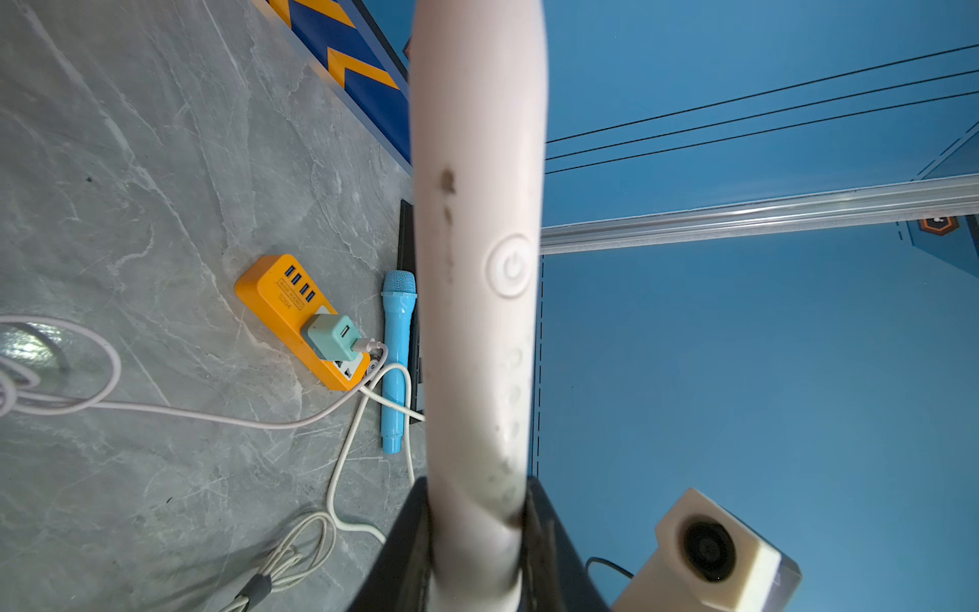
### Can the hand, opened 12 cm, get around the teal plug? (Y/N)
Y

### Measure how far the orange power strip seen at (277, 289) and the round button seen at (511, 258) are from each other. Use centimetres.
About 31.6 cm apart.

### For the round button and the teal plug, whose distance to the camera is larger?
That would be the teal plug.

